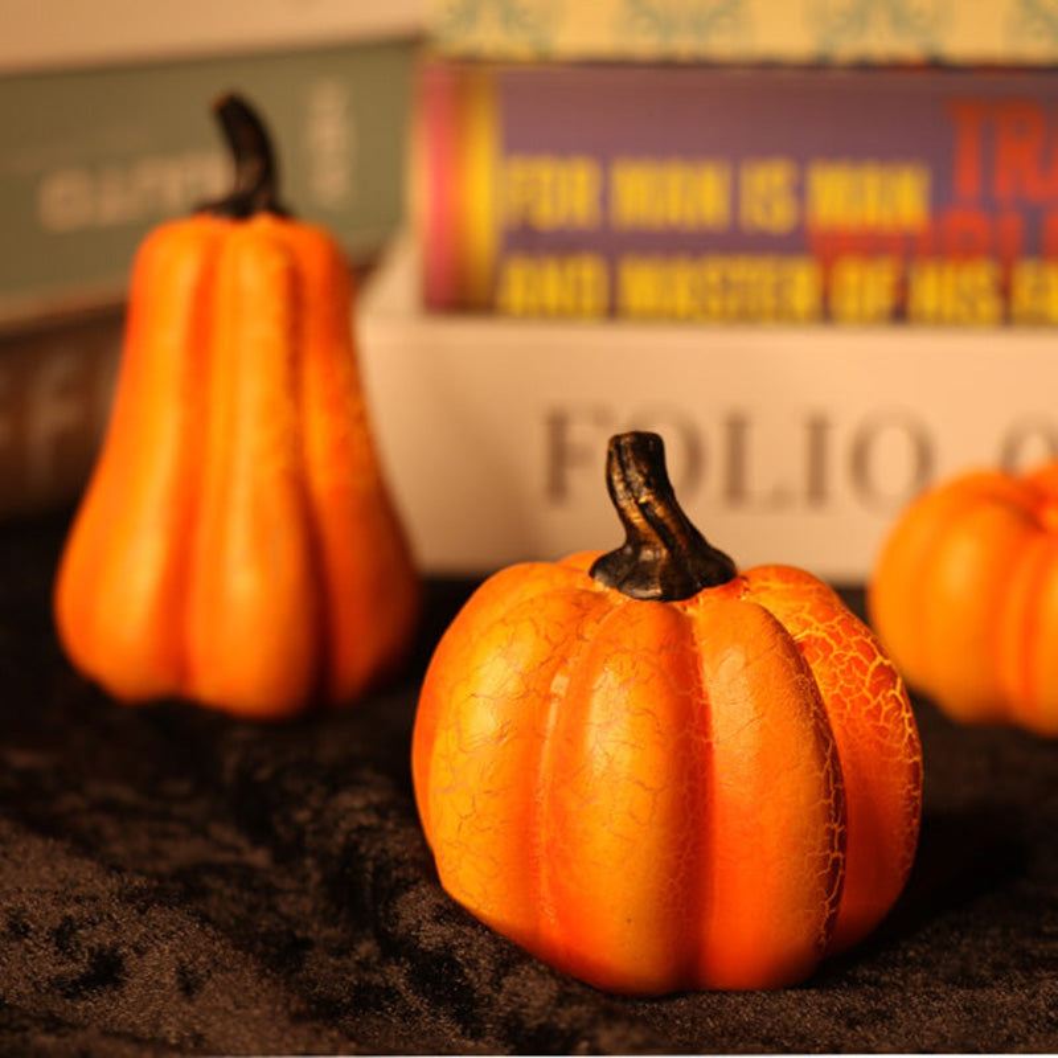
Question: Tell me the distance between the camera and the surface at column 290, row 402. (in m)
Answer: 0.336 m

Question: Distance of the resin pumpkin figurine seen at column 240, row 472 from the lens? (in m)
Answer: 0.333 m

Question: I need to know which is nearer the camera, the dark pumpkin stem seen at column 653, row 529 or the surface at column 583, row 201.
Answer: The dark pumpkin stem seen at column 653, row 529

